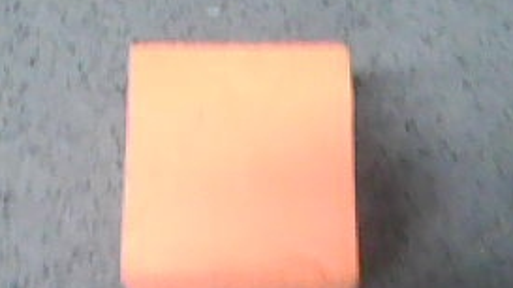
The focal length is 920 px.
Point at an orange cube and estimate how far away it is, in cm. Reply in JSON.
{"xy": [241, 128], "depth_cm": 24.0}
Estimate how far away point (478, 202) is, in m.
0.296
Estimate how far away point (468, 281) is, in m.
0.287
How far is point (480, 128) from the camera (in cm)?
30.5
